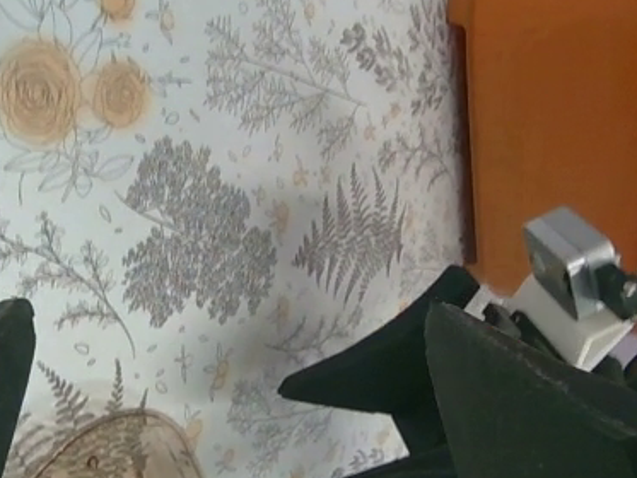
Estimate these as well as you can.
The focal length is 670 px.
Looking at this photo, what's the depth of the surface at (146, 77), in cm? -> Somewhere near 29 centimeters.
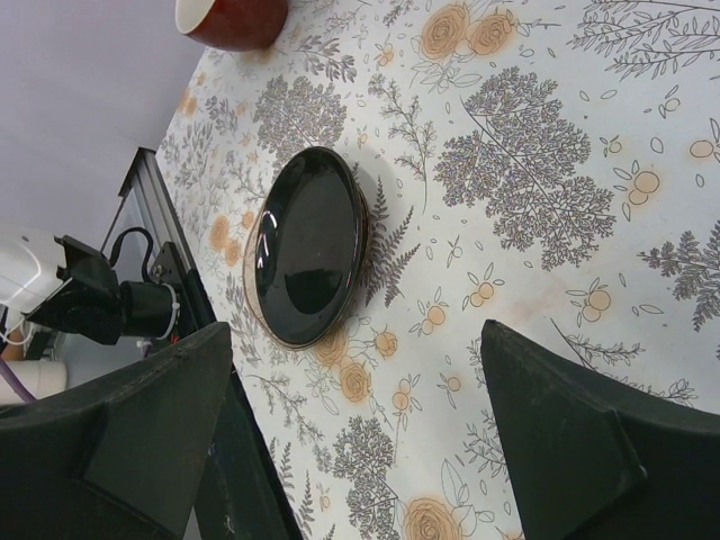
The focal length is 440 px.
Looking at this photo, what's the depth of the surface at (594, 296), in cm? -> Somewhere near 22 centimeters.
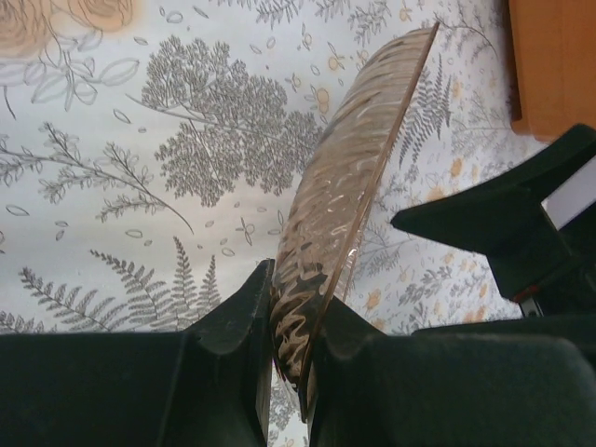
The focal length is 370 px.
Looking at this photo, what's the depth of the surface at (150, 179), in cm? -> Somewhere near 19 centimeters.
